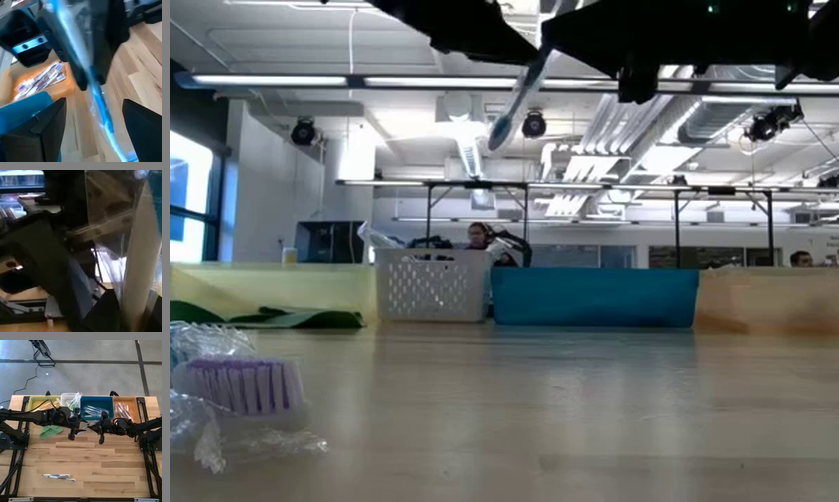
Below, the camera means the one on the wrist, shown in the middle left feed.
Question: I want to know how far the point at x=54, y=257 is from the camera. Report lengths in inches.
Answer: 5.9 inches

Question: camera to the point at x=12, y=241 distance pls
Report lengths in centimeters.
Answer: 15.8 centimeters

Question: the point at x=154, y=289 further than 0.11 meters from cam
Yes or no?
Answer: no

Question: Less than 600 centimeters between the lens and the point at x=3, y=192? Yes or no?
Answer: yes

